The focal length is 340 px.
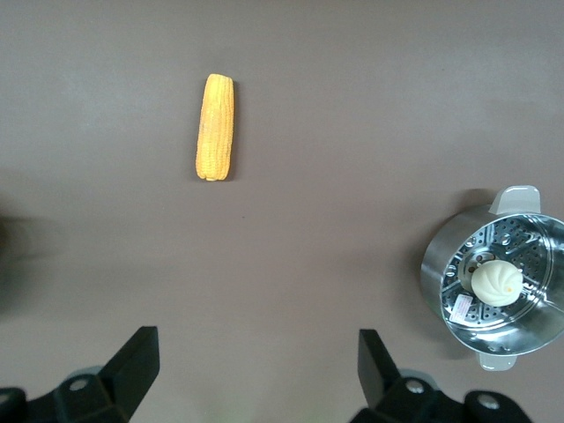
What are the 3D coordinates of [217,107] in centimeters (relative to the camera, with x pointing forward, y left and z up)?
(49.4, 9.7, 15.2)

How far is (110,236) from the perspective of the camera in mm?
571

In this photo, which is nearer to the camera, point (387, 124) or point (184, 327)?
point (387, 124)

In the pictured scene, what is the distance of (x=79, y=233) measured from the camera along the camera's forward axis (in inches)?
22.38

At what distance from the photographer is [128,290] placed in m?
0.593

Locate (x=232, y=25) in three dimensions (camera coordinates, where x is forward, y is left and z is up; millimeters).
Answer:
(507, 78, 280)

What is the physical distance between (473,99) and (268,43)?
13.22 inches

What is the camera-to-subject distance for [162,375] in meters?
0.631

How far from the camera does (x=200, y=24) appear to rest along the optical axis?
0.506 metres

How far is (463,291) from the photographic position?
61.0cm

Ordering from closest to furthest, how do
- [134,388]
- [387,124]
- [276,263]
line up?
[134,388] → [387,124] → [276,263]

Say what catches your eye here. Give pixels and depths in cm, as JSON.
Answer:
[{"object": "bun", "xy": [496, 282], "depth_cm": 55.8}, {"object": "steamer basket", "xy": [440, 269], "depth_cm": 52.9}]

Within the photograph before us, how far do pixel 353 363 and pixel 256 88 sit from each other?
51.8cm

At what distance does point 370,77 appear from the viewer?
0.528 metres

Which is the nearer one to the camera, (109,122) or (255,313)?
(109,122)

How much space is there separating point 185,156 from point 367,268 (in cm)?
36.1

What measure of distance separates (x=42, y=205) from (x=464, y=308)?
0.751 metres

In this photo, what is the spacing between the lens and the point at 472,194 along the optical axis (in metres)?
0.573
